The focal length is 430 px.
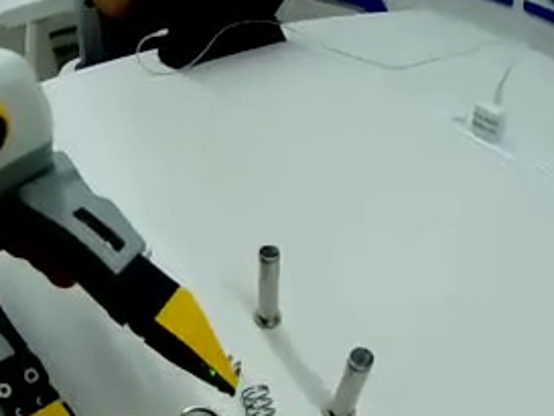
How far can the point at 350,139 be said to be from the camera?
0.445 meters

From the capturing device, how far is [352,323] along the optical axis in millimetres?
260

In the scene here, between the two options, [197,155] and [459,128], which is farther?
[459,128]

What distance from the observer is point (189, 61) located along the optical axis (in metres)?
0.625

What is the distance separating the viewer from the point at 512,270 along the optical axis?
0.974 ft

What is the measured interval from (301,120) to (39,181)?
34.7 cm

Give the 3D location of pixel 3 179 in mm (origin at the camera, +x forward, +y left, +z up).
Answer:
(144, 107, 12)

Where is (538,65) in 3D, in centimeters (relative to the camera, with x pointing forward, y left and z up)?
(74.8, -56.6, 29.7)

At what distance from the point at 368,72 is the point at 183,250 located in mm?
437

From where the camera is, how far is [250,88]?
21.72 inches

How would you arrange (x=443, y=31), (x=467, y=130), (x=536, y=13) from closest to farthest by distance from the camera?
(x=467, y=130)
(x=443, y=31)
(x=536, y=13)

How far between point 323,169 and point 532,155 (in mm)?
269

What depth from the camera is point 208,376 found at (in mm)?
164

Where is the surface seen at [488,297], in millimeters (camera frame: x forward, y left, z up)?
(277, -154, -61)

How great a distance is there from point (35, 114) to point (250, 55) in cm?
57.2

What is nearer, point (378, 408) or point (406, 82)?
point (378, 408)

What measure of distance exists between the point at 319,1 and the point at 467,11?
1.365m

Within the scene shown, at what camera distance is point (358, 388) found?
185 millimetres

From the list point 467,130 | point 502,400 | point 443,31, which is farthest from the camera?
point 443,31

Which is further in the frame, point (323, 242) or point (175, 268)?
point (323, 242)

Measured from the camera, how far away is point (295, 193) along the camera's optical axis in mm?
365

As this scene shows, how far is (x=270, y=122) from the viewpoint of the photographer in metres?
0.472

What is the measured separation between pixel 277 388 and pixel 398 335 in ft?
0.276
